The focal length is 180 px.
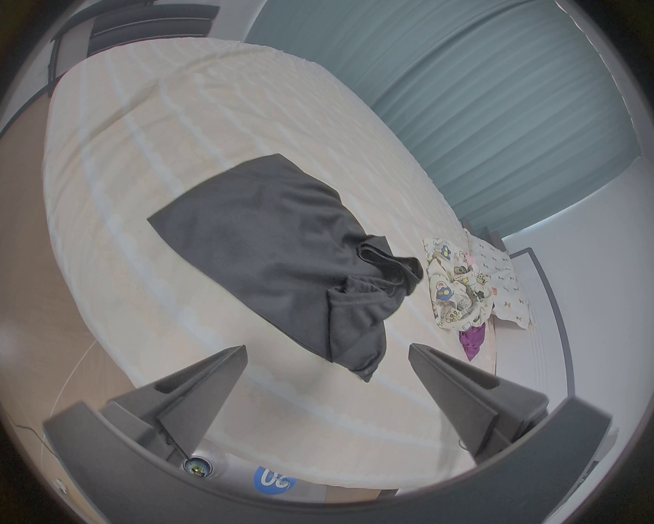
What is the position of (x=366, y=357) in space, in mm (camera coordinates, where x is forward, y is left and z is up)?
(201, -49, -118)

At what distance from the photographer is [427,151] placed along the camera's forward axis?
1176 mm

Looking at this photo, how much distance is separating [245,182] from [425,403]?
47.5cm

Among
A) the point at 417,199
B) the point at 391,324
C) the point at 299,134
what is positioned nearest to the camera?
the point at 391,324

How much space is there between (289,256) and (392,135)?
1.153m

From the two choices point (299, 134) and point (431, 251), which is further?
point (431, 251)

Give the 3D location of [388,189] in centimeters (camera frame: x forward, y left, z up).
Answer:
(45.6, -17.2, 20.2)

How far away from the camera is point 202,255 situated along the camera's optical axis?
0.138m

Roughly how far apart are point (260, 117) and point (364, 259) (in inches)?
12.71

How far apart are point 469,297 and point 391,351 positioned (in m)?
0.326

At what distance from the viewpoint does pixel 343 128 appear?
45.4 centimetres

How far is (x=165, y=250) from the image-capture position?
12.7cm

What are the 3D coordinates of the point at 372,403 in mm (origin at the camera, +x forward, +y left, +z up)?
(197, -62, -191)

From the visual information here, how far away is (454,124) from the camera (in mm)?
939

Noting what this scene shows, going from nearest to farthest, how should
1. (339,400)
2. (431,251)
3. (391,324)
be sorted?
(339,400)
(391,324)
(431,251)

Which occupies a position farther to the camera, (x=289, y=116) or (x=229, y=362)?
(x=289, y=116)

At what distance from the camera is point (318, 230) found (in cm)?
21.4

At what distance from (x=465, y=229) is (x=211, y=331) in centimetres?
155.4

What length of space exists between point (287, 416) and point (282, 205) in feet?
0.734

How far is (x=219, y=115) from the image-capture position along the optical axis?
0.697ft

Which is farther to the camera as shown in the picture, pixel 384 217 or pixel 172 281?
pixel 384 217

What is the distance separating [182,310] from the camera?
0.122 m

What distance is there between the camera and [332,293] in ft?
0.644
